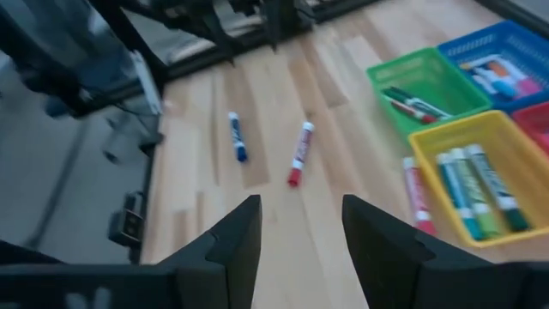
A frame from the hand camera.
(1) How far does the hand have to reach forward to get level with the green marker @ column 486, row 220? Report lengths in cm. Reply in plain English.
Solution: The forward distance from the fingertips along the gripper's axis to the green marker @ column 486, row 220 is 16.8 cm.
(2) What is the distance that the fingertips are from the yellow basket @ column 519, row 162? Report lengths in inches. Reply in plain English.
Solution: The separation between the fingertips and the yellow basket @ column 519, row 162 measures 14.1 in.
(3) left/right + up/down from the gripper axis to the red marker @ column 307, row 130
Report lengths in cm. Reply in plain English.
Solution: Aligning the claw with the red marker @ column 307, row 130 in gripper coordinates takes 4.3 cm to the right and 6.9 cm down.
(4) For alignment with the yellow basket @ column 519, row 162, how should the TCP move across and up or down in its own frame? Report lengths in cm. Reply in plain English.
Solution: In the gripper frame, pointing the fingers straight at the yellow basket @ column 519, row 162 calls for a shift of 28.1 cm to the right and 6.7 cm down.
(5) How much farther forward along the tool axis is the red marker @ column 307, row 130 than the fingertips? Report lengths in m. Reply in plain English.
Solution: The forward offset of the red marker @ column 307, row 130 from the gripper's fingertips along the approach axis is 0.362 m.
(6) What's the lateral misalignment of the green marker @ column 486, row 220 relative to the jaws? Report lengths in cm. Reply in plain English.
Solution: For the fingers to line up with the green marker @ column 486, row 220, the hand should shift 22.5 cm to the right.
